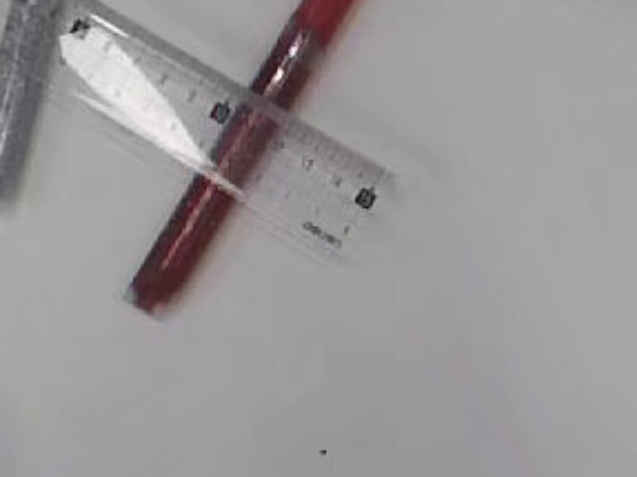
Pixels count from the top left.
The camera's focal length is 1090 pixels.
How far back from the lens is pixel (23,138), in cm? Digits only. 33.1
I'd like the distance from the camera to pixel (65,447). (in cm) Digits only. 32.9
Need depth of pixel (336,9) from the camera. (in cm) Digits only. 32.9
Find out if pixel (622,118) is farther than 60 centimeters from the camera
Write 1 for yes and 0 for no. 0
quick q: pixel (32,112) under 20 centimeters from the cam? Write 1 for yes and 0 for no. 0
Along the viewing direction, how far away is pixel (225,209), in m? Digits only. 0.326
